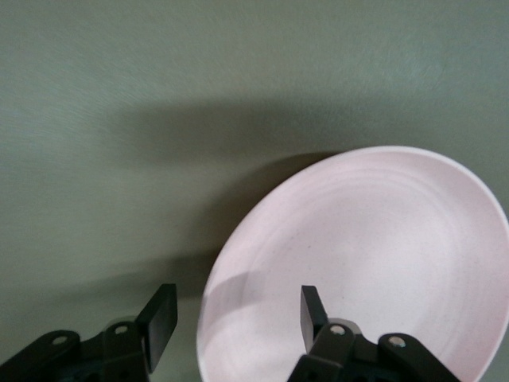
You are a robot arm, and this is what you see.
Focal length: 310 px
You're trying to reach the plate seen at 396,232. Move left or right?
right

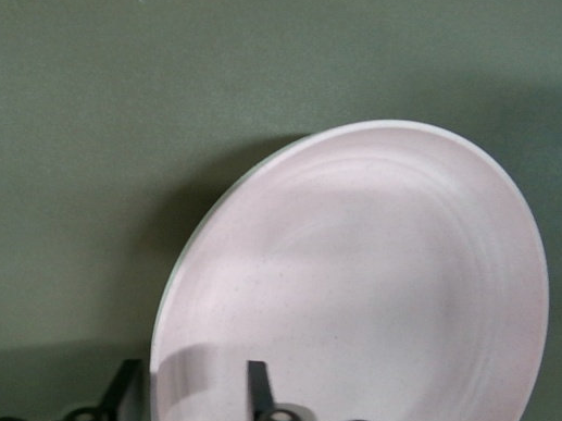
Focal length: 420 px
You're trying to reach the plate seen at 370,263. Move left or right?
right

